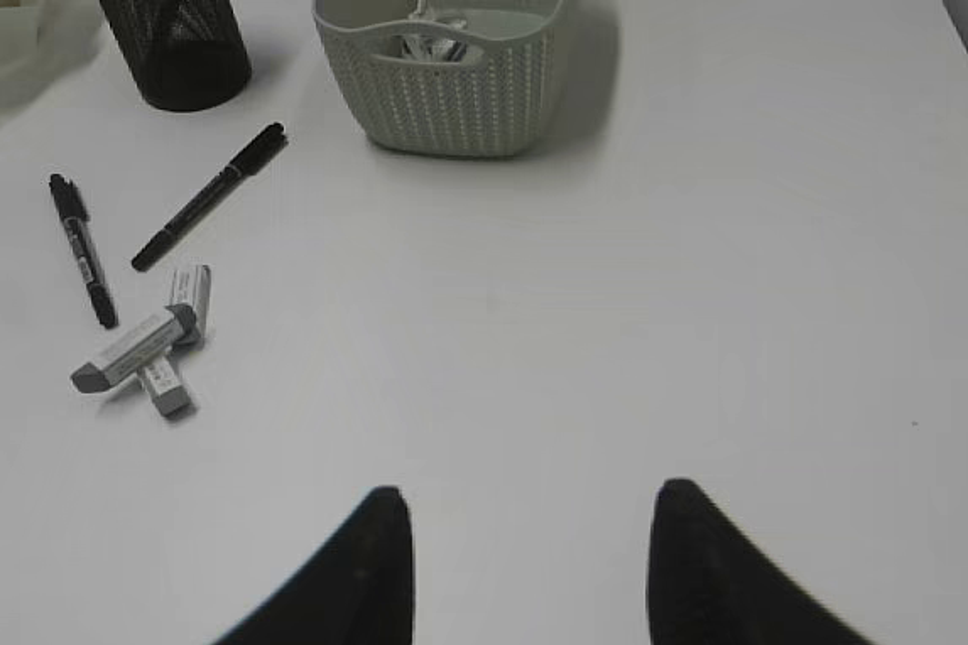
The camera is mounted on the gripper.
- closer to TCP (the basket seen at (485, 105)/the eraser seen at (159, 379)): the eraser
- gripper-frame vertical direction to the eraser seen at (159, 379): down
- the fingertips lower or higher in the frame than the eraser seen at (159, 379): lower
